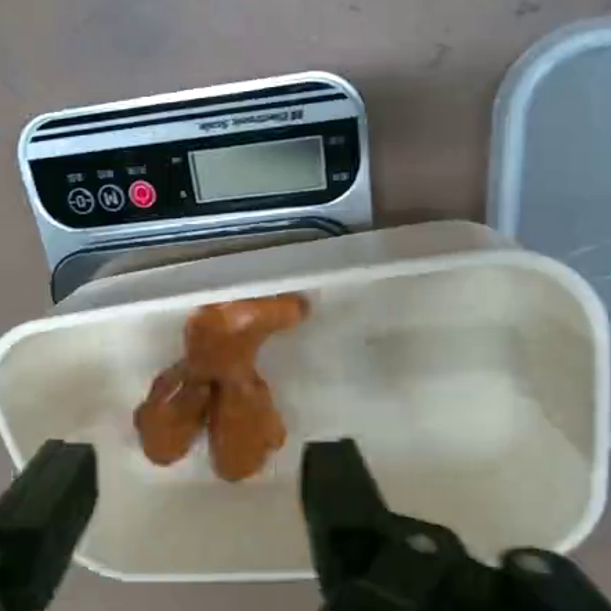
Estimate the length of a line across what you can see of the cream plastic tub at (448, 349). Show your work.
Real size ≈ 19.9 cm
Opposite edges: (2, 435), (609, 378)
Size in pixels = sqrt((609 - 2)^2 + (435 - 378)^2) = 610 px
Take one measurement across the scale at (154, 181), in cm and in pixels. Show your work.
Real size ≈ 14.8 cm
Opposite edges: (33, 212), (367, 133)
Size in pixels = sqrt((367 - 33)^2 + (212 - 133)^2) = 343 px
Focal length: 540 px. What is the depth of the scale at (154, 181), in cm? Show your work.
Distance from the camera = focal length * real size / size in pixels = 540 * 14.8 / 343 = 23.3 cm
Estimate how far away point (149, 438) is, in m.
0.231
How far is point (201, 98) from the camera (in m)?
0.211
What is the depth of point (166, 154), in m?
0.221
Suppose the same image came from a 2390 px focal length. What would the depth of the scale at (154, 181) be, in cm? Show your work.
Distance from the camera = focal length * real size / size in pixels = 2390 * 14.8 / 343 = 103.1 cm
